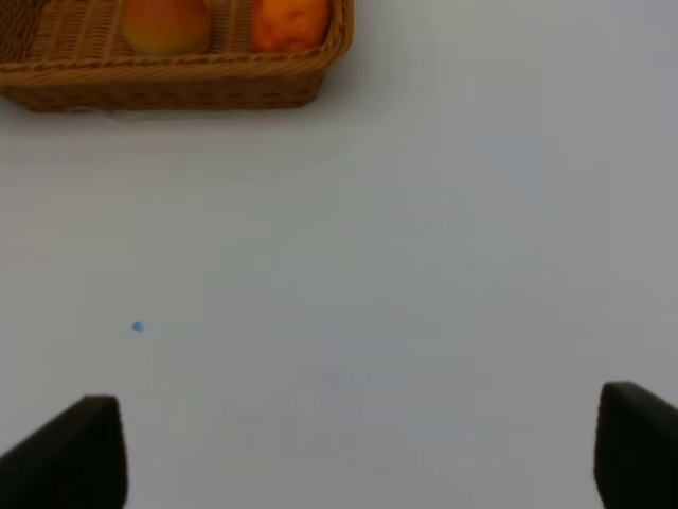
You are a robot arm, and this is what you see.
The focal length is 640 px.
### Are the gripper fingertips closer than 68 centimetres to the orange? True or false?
true

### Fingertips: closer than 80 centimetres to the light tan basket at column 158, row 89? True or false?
true

